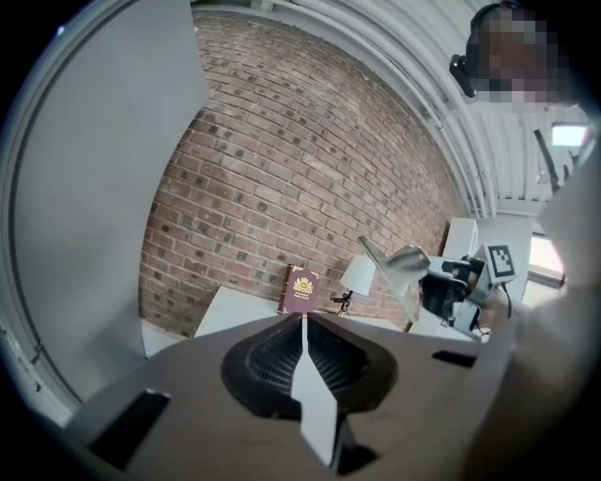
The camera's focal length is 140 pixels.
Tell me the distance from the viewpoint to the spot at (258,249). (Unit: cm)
61.2cm
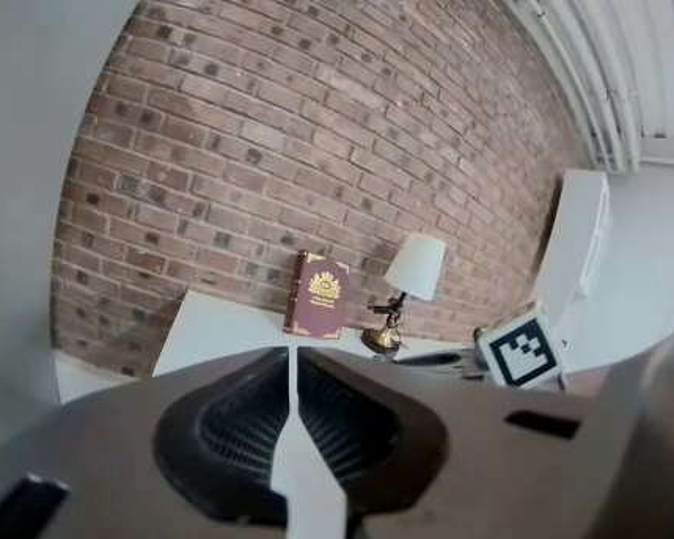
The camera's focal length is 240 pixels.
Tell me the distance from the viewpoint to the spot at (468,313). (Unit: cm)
115.7cm
